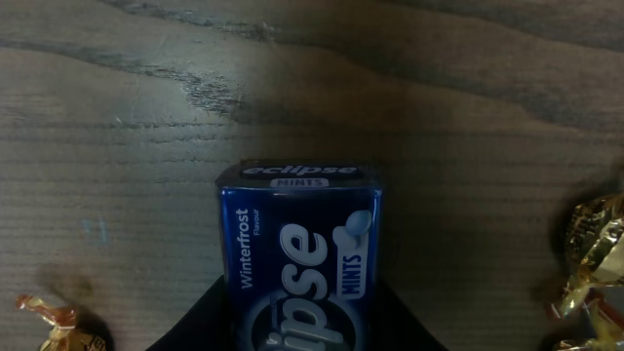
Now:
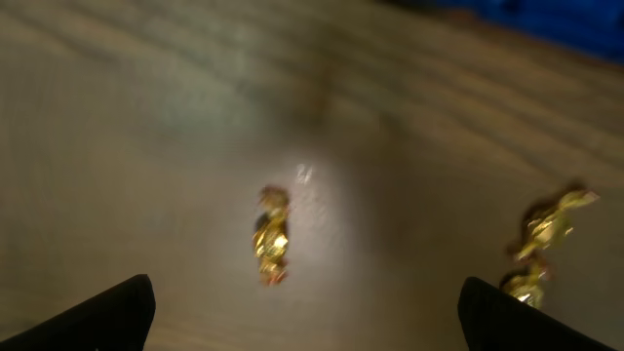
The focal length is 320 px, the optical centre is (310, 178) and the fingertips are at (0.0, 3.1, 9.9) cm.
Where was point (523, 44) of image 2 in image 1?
out of view
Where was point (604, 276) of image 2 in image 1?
out of view
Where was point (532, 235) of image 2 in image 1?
[583, 263]
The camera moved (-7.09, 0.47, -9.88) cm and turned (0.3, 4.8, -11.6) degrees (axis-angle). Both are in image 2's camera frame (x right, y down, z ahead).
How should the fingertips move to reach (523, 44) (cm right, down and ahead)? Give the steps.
In image 1: out of view, so can't triangulate
Estimated depth ~ 17.5 cm
Right of the camera ~ 11.8 cm
Down from the camera ~ -7.4 cm
From the fingertips = (right, down, depth) - fingertips = (11.8, -7.4, 17.5) - (0.0, 3.1, 9.9) = (11.8, -10.5, 7.6) cm
Between the fingers? no
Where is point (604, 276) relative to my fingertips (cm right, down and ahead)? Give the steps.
In image 1: out of view, so can't triangulate
Estimated depth ~ 21.6 cm
Right of the camera ~ 20.0 cm
Down from the camera ~ 6.7 cm
From the fingertips = (right, down, depth) - fingertips = (20.0, 6.7, 21.6) - (0.0, 3.1, 9.9) = (20.0, 3.6, 11.7) cm
Between the fingers? no
